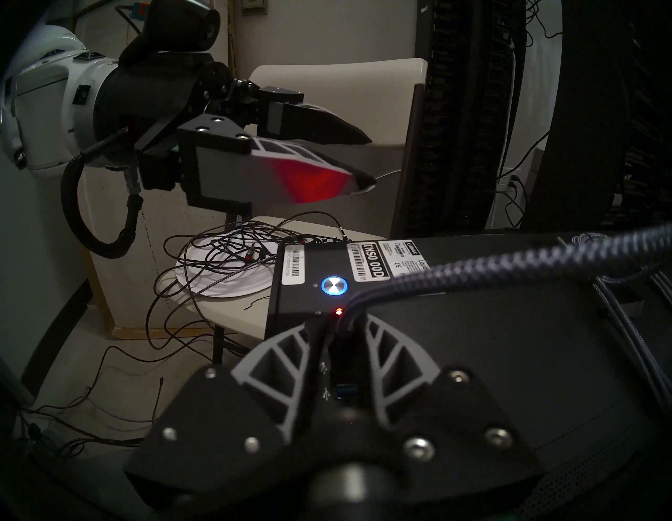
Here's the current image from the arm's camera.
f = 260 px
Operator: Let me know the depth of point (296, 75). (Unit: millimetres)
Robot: Somewhere near 641 millimetres.
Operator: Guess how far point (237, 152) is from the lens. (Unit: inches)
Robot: 4.7 inches, roughly.
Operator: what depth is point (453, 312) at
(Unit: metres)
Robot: Looks like 0.152 metres.
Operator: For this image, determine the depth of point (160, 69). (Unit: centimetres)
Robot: It's 12.7 centimetres away.
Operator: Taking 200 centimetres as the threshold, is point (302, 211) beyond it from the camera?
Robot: No
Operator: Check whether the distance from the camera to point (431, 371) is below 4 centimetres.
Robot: No
